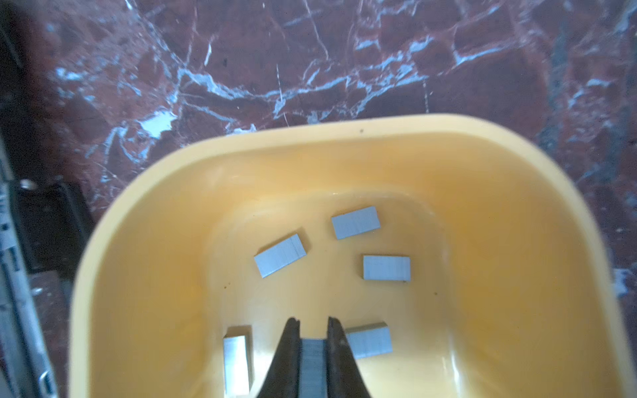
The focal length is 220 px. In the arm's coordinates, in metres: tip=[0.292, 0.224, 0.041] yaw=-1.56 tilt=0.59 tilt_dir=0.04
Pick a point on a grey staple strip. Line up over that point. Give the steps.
Grey staple strip: pixel (286, 252)
Spot straight below the gripper: (307, 328)
Gap right in the image ≈ -0.013 m
Gap up in the image ≈ 0.027 m
Image right, in the arm's axes = (cos(yaw), sin(yaw)) = (cos(-1.56), sin(-1.56)) = (0.011, -1.000)
Image up, in the arm's axes = (-sin(yaw), cos(yaw)) = (1.000, 0.011)
Move = gap right × image right + gap up × image up = -0.013 × (0.011, -1.000) + 0.027 × (1.000, 0.011) = (0.027, 0.013) m
Target = tip + move = (0.292, 0.224) + (0.027, 0.013) = (0.319, 0.237) m
Length of the move = √(0.027² + 0.013²) = 0.030 m
Already lined up (within 0.02 m)? 0.030 ≥ 0.02, so no
